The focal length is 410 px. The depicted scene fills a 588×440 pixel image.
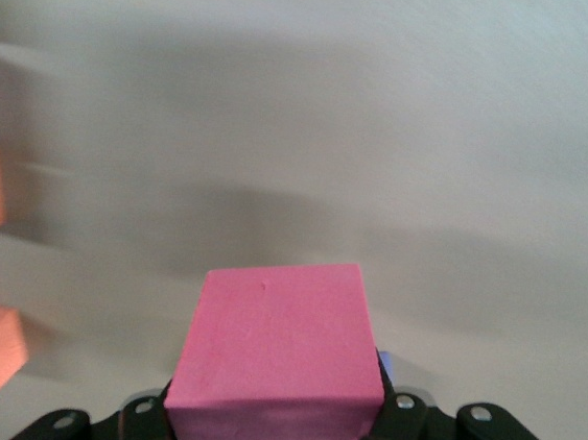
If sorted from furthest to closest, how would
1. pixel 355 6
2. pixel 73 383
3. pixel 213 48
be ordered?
pixel 73 383 → pixel 213 48 → pixel 355 6

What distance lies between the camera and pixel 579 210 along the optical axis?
0.235m

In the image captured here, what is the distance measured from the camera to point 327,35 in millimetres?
215

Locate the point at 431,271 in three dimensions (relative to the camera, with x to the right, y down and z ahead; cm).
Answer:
(9.3, 3.5, 26.9)

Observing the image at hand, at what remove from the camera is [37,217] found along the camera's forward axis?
0.297 metres

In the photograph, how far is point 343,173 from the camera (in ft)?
0.813

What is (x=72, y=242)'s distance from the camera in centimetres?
30.2

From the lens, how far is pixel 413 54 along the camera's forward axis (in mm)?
213

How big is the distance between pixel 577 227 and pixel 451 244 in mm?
76

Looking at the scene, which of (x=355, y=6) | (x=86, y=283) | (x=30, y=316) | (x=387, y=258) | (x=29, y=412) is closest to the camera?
(x=355, y=6)

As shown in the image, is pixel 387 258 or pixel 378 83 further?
pixel 387 258

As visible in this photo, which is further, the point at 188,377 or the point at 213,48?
the point at 213,48

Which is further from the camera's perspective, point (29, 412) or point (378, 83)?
point (29, 412)

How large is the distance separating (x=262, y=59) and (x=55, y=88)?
0.432ft

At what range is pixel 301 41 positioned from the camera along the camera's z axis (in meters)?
0.218

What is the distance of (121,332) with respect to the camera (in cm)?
33.5

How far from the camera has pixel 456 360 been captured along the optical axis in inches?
11.75

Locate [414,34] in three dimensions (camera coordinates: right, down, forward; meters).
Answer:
(0.063, -0.098, 0.208)

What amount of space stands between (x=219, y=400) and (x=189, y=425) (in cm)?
1.3

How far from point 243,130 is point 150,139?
0.200 ft

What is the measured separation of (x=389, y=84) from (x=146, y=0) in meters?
0.141

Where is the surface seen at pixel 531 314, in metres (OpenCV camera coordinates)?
(0.164, 0.066, 0.272)

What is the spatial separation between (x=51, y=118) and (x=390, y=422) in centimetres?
26.6
